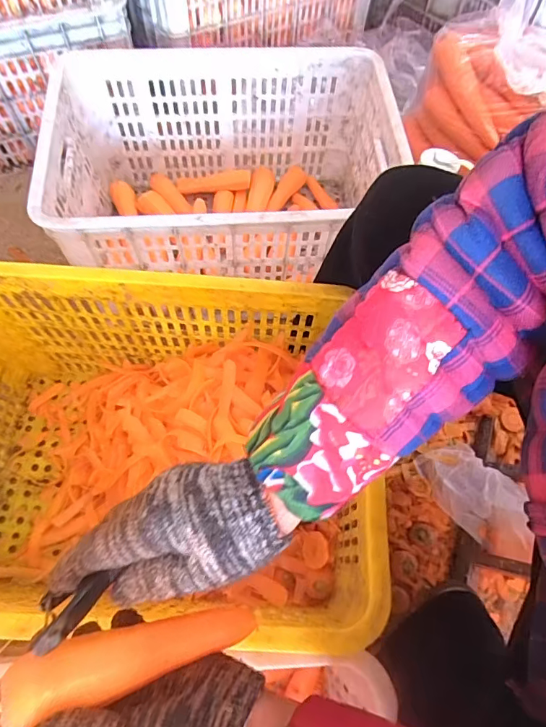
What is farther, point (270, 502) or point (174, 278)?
point (174, 278)

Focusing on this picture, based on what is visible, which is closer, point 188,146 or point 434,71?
point 434,71

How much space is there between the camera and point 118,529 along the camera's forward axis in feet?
0.81

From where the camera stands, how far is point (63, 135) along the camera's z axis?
2.214 ft

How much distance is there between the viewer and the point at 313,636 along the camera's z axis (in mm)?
366

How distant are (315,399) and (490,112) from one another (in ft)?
2.44

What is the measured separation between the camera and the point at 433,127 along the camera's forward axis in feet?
2.73

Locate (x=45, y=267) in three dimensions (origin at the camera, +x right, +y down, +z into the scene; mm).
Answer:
(-257, -108, 499)

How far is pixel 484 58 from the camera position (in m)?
0.72

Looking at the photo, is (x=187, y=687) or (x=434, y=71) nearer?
(x=187, y=687)

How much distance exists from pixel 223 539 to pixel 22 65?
916 mm

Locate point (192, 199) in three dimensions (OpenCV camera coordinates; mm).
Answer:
(-167, -341, 920)

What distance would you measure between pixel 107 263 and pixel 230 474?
0.49 m

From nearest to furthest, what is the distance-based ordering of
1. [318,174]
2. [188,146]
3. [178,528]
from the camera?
1. [178,528]
2. [188,146]
3. [318,174]

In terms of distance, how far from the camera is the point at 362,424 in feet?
0.82

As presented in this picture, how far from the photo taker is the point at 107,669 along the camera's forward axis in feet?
0.79

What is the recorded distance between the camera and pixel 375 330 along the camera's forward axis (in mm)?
253

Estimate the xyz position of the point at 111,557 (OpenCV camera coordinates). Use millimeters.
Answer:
(-89, 107, 245)

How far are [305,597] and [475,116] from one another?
2.629ft

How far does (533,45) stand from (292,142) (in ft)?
1.41

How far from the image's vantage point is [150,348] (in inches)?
25.63

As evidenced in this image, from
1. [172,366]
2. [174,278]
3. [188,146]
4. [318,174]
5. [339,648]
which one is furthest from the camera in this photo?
[318,174]

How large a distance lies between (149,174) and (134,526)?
0.83 m
